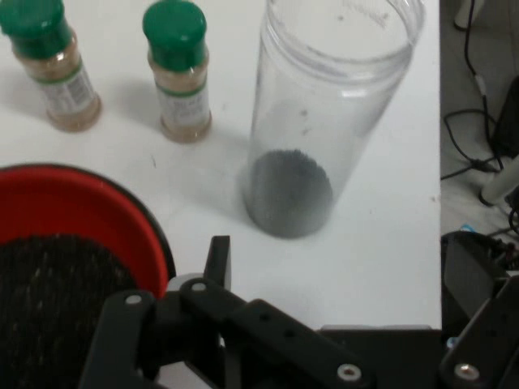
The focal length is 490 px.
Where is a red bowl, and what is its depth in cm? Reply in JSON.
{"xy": [45, 198], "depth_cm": 28.9}
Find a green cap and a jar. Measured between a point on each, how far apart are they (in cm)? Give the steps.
Green cap: pixel (173, 23), depth: about 27.6 cm
Jar: pixel (44, 40), depth: about 27.9 cm
Gap across the image: about 7.4 cm
Depth gap = 27.9 - 27.6 = 0.3 cm
Distance = sqrt(gap across the image^2 + depth gap^2) = sqrt(7.4^2 + 0.3^2) = 7.4 cm
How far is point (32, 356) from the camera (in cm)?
24.7
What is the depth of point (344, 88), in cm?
18.9
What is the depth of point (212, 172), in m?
0.35
